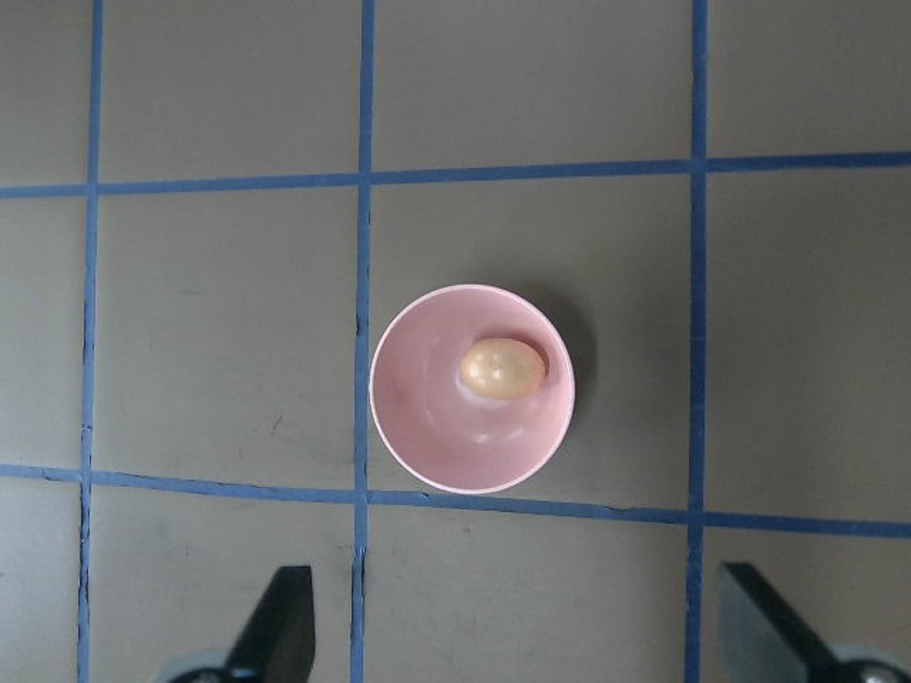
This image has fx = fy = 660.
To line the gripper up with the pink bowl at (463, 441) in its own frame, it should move 10 millimeters to the left and 46 millimeters down.
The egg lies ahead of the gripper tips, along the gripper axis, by 279 millimeters.
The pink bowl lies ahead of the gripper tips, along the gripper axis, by 308 millimeters.
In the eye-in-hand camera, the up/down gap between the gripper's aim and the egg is 11 millimeters up.
